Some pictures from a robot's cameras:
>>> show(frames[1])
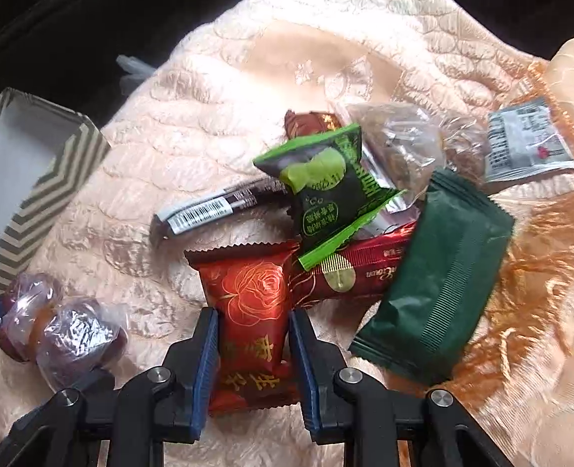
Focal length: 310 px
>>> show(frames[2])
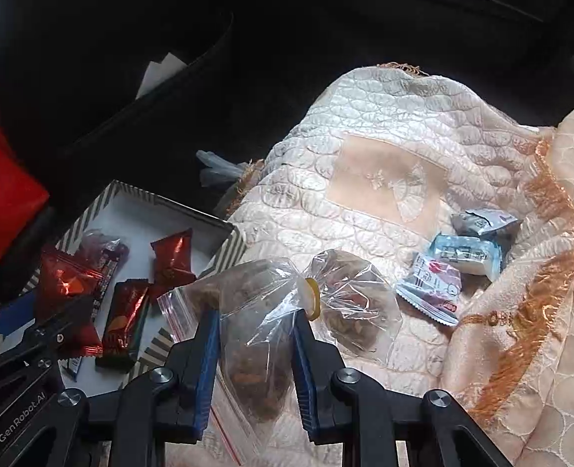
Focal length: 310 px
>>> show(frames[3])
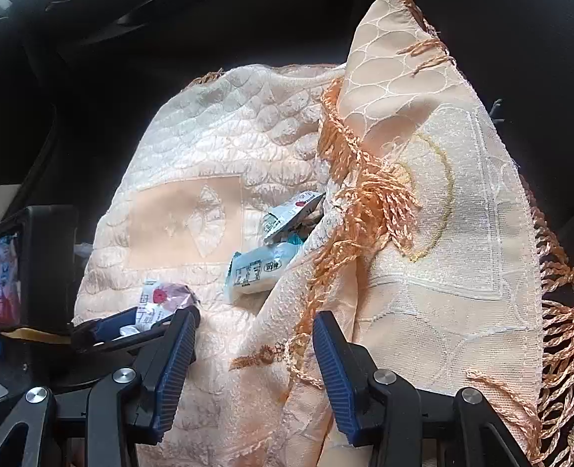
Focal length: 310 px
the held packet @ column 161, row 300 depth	23.1 centimeters
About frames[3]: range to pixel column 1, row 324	8.8 centimeters
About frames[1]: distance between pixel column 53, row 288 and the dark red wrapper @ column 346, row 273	14.3 centimeters
